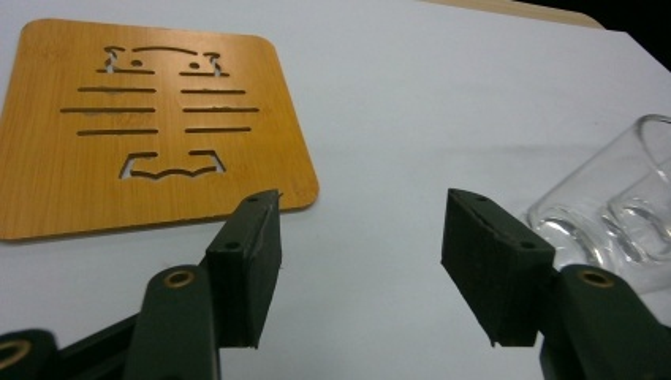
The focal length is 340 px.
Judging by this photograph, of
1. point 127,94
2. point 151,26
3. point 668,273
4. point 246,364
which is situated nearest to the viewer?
point 246,364

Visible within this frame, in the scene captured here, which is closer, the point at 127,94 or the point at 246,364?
the point at 246,364

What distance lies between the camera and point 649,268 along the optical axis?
0.156 m

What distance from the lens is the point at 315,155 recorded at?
201 millimetres

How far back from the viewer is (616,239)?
15.7cm

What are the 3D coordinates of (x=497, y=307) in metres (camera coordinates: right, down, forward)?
(0.036, 0.026, 0.075)

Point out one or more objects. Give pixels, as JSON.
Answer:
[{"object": "clear glass", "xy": [610, 214]}]

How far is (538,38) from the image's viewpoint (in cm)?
40.1

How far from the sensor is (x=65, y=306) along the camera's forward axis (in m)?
0.126

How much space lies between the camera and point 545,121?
0.985 ft

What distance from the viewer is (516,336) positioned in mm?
74

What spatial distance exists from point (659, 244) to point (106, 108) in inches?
10.37

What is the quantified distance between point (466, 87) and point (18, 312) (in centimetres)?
31.1

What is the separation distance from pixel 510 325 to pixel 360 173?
138 mm

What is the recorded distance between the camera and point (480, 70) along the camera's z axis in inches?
12.49

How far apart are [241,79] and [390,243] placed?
13.5cm

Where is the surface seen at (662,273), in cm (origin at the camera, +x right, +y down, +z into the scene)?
(15.1, 3.8, 15.6)
